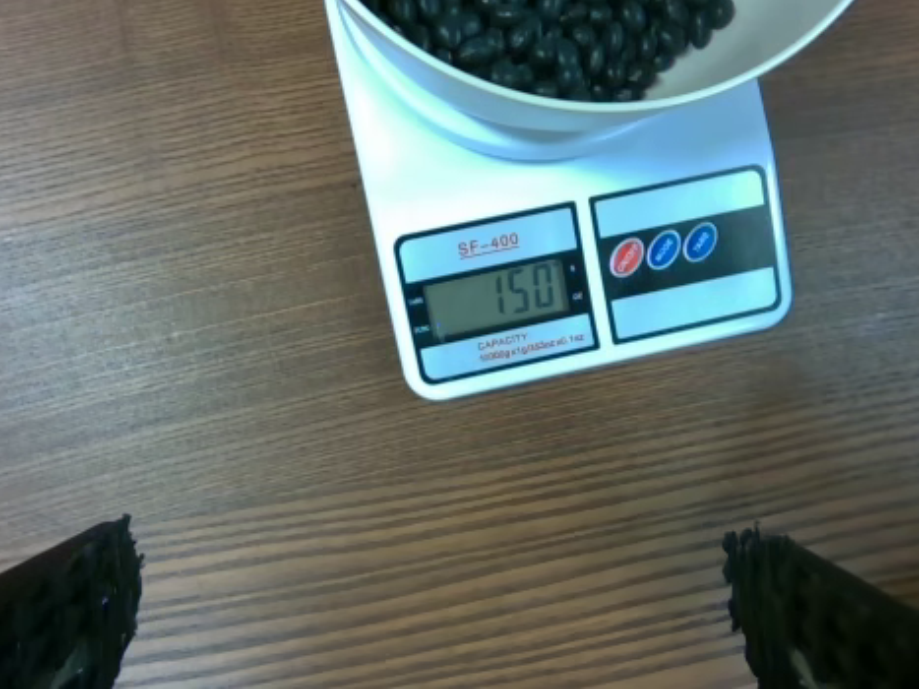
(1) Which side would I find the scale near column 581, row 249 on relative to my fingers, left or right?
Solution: right
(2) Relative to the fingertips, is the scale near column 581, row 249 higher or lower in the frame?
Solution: higher
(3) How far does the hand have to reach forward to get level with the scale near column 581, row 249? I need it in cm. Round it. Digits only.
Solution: 16
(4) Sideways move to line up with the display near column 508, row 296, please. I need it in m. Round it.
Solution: 0.02 to the right
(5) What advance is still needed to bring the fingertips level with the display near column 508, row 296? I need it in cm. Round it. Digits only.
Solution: 15
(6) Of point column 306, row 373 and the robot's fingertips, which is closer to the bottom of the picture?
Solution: the robot's fingertips
